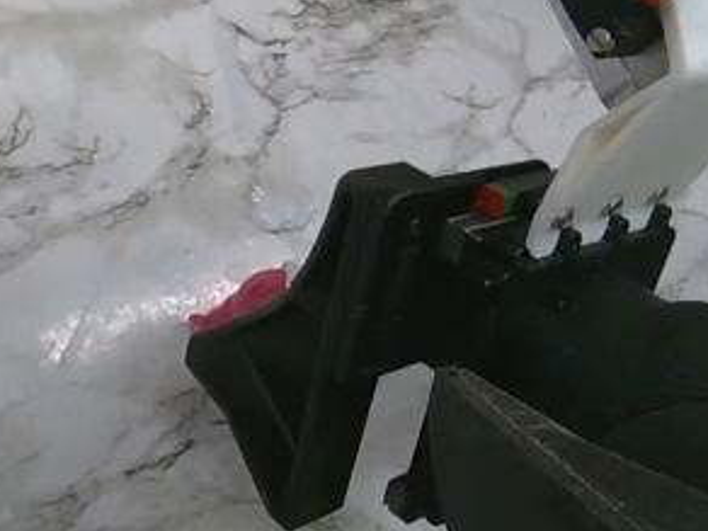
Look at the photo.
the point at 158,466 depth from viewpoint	0.355 m
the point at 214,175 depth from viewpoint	0.402 m
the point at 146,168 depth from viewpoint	0.388 m
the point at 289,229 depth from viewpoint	0.412 m
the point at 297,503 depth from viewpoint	0.253 m
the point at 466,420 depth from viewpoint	0.134 m
